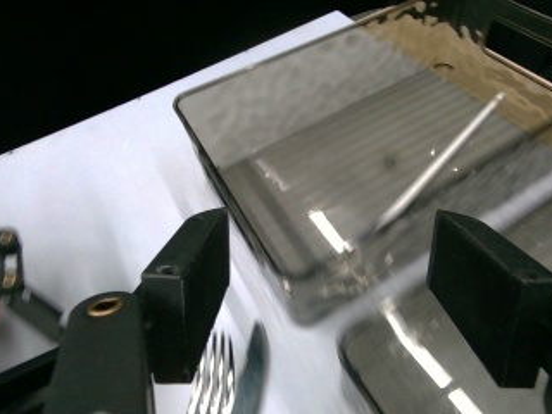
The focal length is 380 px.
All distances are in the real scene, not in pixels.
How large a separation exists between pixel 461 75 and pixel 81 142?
361 millimetres

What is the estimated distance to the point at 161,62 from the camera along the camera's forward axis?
83.3cm

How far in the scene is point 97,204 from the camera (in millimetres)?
311

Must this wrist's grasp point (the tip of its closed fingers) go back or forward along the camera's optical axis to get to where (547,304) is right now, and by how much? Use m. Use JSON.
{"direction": "back", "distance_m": 0.046}

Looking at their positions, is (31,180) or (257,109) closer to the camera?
(257,109)

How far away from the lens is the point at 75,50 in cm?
65.3

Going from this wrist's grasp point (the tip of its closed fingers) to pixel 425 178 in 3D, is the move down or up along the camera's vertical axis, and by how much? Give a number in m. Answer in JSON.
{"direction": "up", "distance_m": 0.028}

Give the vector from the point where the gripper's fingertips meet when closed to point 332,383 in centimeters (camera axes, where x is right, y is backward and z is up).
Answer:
(1.7, -9.5, -9.2)

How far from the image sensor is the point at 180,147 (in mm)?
336

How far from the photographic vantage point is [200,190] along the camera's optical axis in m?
0.303

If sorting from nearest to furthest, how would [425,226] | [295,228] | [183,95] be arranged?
[425,226] → [183,95] → [295,228]

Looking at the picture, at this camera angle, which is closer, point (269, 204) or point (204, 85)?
point (204, 85)

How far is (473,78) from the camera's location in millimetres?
334

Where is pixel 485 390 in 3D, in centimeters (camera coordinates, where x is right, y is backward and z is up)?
(11.2, -19.3, -9.8)

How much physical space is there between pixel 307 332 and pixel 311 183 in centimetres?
11.4

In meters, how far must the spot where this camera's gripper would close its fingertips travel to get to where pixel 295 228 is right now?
0.157

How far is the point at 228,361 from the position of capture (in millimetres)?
221

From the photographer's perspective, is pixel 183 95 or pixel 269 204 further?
pixel 269 204

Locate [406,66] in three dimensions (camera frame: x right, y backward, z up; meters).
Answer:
(0.120, -0.338, 0.129)

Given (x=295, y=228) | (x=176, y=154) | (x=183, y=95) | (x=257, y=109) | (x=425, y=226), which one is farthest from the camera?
(x=176, y=154)

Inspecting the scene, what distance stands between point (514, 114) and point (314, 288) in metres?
0.246

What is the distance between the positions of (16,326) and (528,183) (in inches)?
14.38

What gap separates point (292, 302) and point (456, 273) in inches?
4.45

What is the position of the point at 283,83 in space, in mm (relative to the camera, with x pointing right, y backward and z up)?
(6, -284, 94)

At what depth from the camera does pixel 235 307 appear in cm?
24.2

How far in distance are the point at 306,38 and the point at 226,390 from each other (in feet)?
1.151

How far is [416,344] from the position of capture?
0.696 ft
